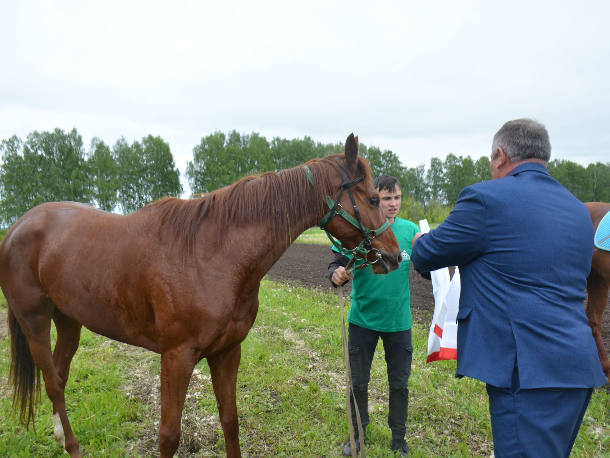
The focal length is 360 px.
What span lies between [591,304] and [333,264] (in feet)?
13.9

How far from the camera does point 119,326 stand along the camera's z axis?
274cm

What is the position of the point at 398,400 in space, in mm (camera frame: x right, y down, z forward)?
(806, 1483, 3154)

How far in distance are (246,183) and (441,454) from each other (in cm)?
292

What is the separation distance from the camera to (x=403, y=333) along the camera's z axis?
3104mm

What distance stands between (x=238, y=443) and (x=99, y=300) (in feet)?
5.11

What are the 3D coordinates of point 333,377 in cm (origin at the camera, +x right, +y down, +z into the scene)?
(37, 188, 462)

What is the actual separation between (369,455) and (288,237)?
2151 millimetres

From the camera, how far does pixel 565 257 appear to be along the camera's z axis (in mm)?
1735

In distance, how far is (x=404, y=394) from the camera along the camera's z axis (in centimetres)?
316

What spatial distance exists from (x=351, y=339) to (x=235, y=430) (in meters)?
1.20

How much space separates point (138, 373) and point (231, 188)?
137 inches

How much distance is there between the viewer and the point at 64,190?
43321 mm

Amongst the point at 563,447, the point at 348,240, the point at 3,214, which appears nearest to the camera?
the point at 563,447

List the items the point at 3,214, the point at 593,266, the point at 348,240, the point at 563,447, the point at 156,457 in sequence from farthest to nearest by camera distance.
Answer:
the point at 3,214 → the point at 593,266 → the point at 156,457 → the point at 348,240 → the point at 563,447

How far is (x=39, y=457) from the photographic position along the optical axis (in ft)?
10.7

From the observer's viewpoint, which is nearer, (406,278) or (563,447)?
(563,447)

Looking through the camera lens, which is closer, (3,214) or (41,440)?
(41,440)

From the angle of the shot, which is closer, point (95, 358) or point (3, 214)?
point (95, 358)

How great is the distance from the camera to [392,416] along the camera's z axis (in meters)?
3.20

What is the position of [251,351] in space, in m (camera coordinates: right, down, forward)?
(-0.77, 1.77, 5.24)

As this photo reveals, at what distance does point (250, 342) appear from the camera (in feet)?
18.4

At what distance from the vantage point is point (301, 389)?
4281 mm
